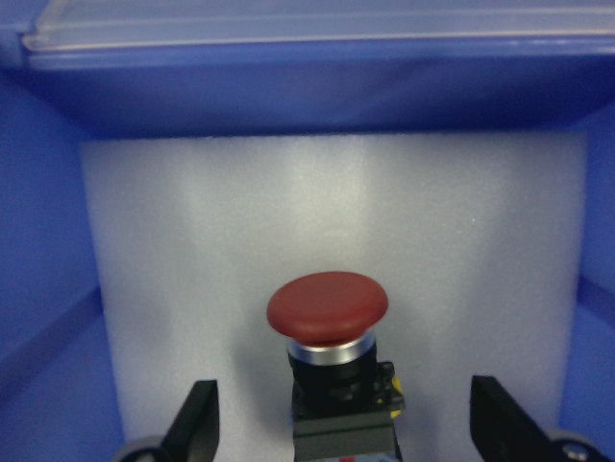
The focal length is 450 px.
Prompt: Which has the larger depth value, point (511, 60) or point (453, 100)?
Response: point (453, 100)

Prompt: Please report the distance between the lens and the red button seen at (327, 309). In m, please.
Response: 0.138 m

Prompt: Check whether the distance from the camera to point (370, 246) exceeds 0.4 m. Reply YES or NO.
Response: NO

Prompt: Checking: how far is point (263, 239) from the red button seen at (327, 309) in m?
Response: 0.038 m

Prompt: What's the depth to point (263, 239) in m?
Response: 0.160 m

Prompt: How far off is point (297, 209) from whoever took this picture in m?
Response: 0.158 m

